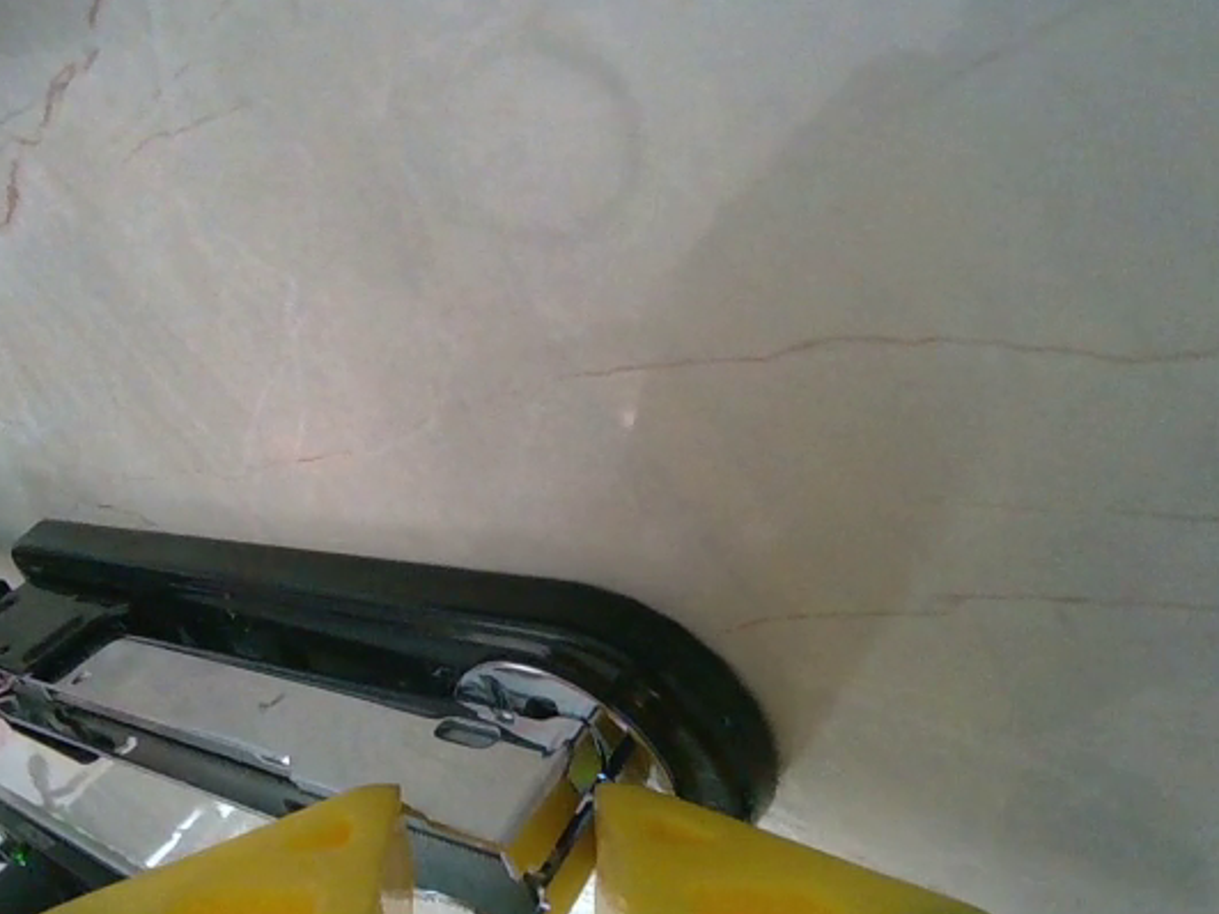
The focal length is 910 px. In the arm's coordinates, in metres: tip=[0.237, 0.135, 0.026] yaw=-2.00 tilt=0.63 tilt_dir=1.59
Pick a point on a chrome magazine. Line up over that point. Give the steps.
Chrome magazine: pixel (315, 731)
Spot straight below the gripper: (499, 832)
Error right in the picture ≈ -0.027 m
Error up in the picture ≈ -0.005 m (measured parallel to the ground, though from here the point appears above the landing spot)
Picture right, in the arm's axes = (cos(yaw), sin(yaw)) = (cos(-2.00), sin(-2.00)) = (-0.416, -0.909)
Picture up, in the arm's axes = (-sin(yaw), cos(yaw)) = (0.909, -0.416)
Move = error right · picture right + error up · picture up = -0.027 · (-0.416, -0.909) + (-0.005) · (0.909, -0.416) = (0.007, 0.027) m
Goal = tip + move = (0.237, 0.135) + (0.007, 0.027) = (0.244, 0.162) m
Length of the move = √(0.007² + 0.027²) = 0.028 m
Lined up already (within 0.02 m)? 0.028 ≥ 0.02, so no
